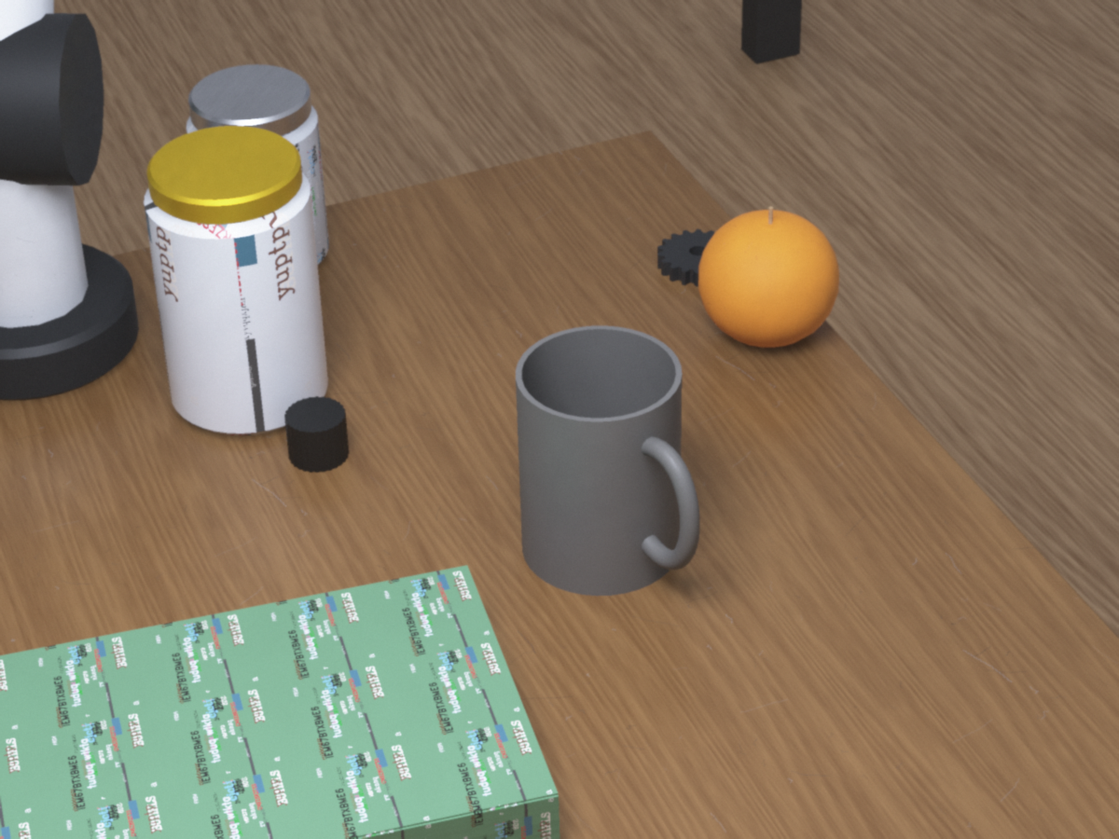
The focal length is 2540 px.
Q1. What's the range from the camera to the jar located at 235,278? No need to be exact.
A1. 1.3 metres

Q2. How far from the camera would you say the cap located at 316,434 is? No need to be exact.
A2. 1.4 metres

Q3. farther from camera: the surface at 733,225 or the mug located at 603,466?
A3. The surface at 733,225

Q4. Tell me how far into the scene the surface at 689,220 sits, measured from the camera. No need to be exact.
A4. 1.6 metres

